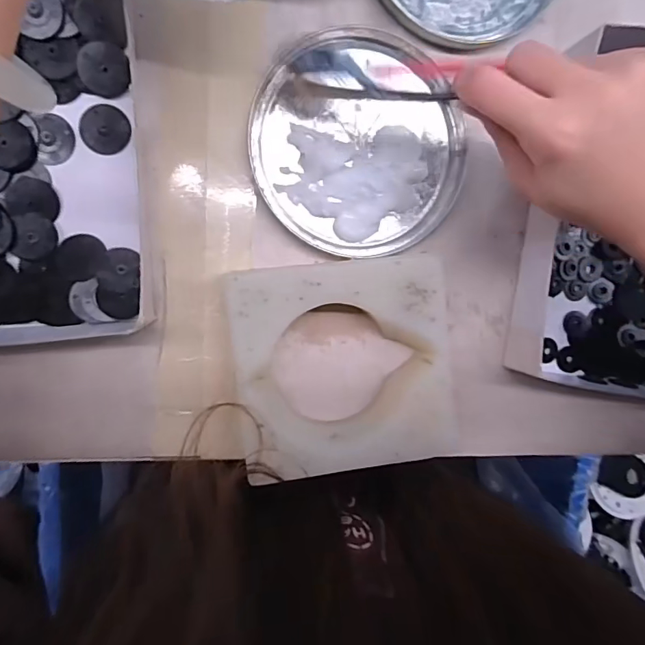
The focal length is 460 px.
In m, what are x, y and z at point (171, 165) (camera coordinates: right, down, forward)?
(-0.086, -0.089, 0.264)

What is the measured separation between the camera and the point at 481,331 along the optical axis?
0.306 m

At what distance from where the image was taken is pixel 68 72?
24.9 cm

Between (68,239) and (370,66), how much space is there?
20.3 cm

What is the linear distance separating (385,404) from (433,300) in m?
0.068

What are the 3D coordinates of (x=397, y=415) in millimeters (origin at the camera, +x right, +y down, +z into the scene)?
(44, 55, 273)

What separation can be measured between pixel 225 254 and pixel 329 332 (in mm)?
79

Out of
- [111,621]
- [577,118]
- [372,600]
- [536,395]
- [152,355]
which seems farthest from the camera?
[536,395]

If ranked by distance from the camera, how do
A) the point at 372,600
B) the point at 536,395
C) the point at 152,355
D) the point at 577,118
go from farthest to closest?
the point at 536,395
the point at 152,355
the point at 372,600
the point at 577,118

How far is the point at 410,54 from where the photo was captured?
27.7cm

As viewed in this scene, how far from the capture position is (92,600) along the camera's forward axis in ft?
0.703

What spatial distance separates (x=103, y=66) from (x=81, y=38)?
0.017 meters

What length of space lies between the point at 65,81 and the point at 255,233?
12.8cm

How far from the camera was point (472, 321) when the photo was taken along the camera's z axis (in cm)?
30.4

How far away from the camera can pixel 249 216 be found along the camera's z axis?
27.7 centimetres

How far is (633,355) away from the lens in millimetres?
316

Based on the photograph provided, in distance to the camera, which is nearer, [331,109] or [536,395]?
[331,109]

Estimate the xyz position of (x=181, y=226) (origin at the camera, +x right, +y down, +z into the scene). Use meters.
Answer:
(-0.082, -0.056, 0.269)

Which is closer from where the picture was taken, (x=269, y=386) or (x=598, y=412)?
(x=269, y=386)

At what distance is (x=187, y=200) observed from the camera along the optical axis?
268 millimetres

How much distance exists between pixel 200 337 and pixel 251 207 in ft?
0.276

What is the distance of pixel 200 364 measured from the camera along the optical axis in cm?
28.1
